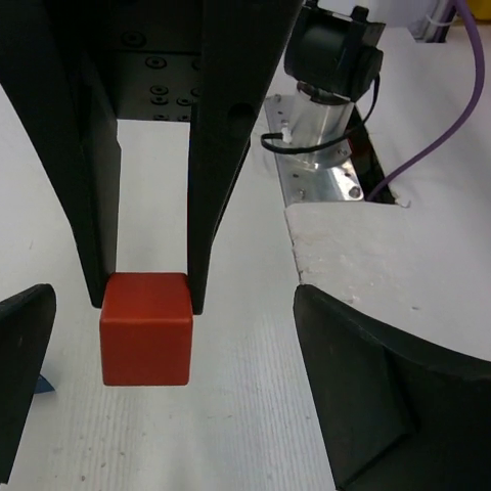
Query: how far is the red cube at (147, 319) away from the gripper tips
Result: 0.7 in
